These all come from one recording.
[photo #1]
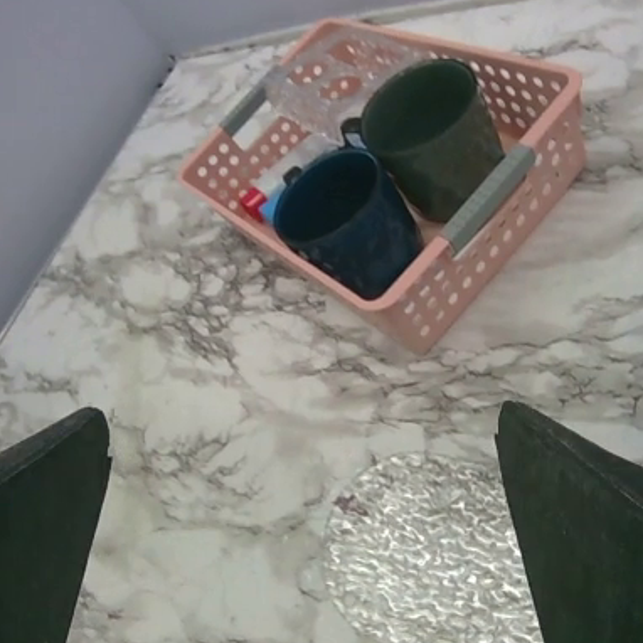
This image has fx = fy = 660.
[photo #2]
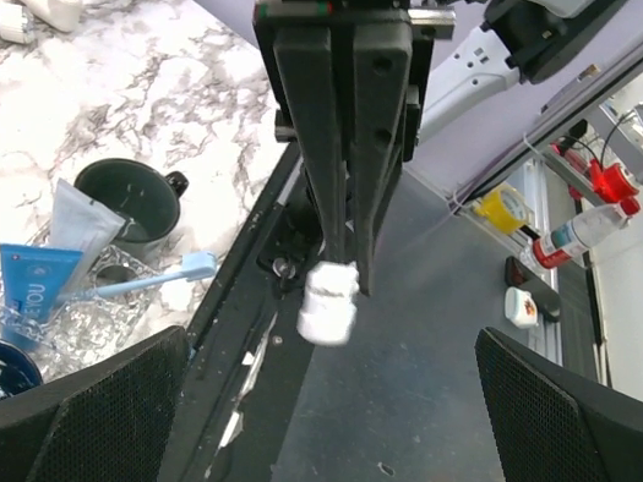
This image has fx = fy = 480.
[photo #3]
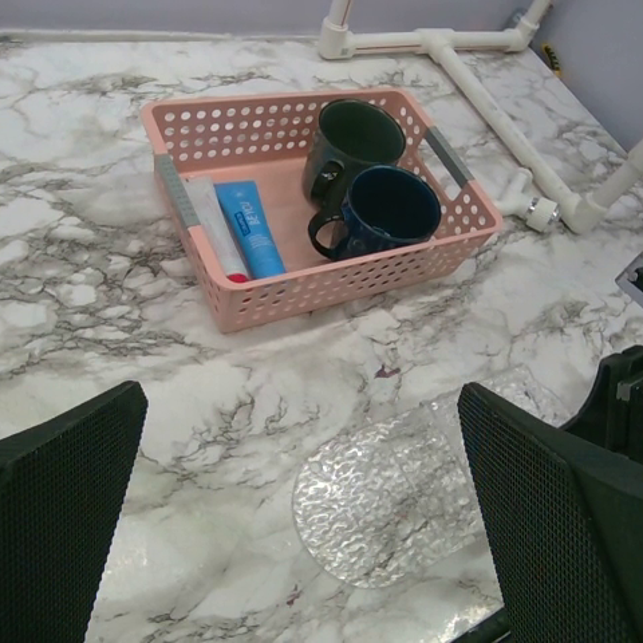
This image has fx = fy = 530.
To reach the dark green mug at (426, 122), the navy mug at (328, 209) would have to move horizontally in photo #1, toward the right.
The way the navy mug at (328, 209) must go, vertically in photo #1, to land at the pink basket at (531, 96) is up.
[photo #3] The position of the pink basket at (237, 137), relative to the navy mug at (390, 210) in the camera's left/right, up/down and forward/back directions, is 15.3 centimeters to the left, 7.7 centimeters up and 0.8 centimeters forward.
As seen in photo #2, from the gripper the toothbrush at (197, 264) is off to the left.
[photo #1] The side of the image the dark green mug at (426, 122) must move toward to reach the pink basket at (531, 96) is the right.
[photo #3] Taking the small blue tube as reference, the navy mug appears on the right side in the photo.
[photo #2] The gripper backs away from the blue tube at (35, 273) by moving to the right.
